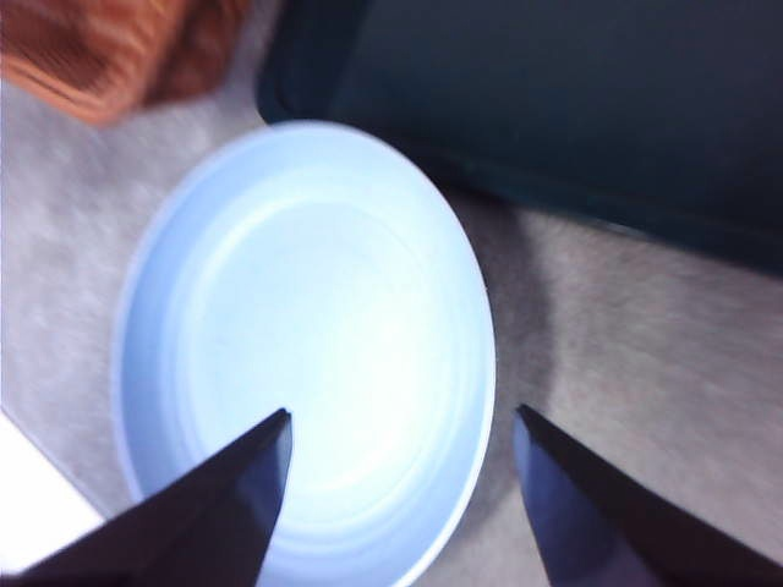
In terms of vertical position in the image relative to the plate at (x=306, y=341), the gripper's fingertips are further down.
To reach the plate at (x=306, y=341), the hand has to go left.
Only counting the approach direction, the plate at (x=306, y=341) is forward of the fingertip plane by 5 inches.
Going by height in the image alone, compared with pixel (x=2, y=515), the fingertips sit higher.
